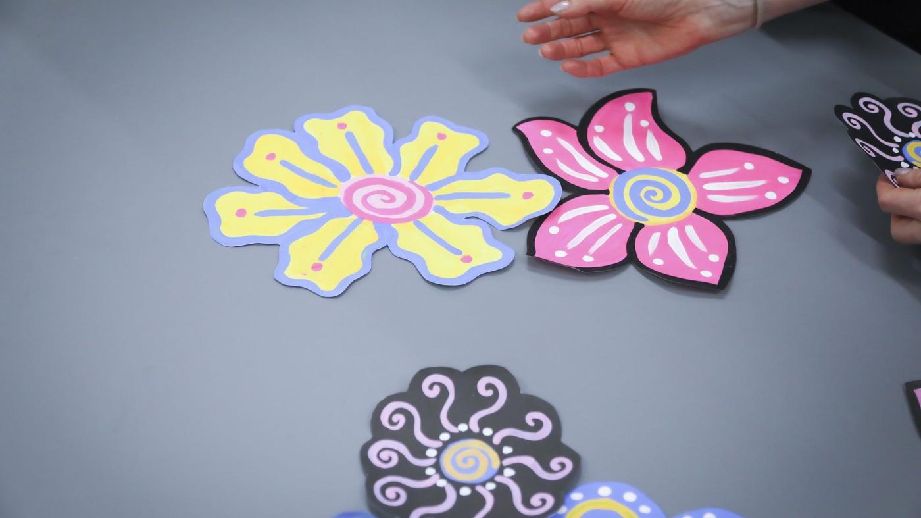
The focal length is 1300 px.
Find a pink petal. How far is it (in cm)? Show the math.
Pixel: (745, 181)
Endpoints: (691, 181), (808, 178)
Size in pixels = sqrt((808 - 691)^2 + (181 - 178)^2) = 117 px
Actual size ≈ 8.6 cm
Distance from the camera = focal length * actual size / size in pixels = 1300 * 8.6 / 117 = 95.6 cm
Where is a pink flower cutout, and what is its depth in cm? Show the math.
Pixel: (650, 191)
Endpoints: (531, 158), (794, 197)
Size in pixels = sqrt((794 - 531)^2 + (197 - 158)^2) = 266 px
Actual size ≈ 19.3 cm
Distance from the camera = focal length * actual size / size in pixels = 1300 * 19.3 / 266 = 94.3 cm
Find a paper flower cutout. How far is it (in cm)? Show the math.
Pixel: (373, 200)
Endpoints: (207, 197), (555, 203)
Size in pixels = sqrt((555 - 207)^2 + (203 - 197)^2) = 348 px
Actual size ≈ 24.6 cm
Distance from the camera = focal length * actual size / size in pixels = 1300 * 24.6 / 348 = 91.9 cm
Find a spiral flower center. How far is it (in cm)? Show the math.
Pixel: (386, 199)
Endpoints: (339, 195), (431, 204)
Size in pixels = sqrt((431 - 339)^2 + (204 - 195)^2) = 92 px
Actual size ≈ 6.5 cm
Distance from the camera = focal length * actual size / size in pixels = 1300 * 6.5 / 92 = 91.8 cm
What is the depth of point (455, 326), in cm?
84.2
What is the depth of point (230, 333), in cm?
82.4
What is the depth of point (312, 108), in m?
0.985
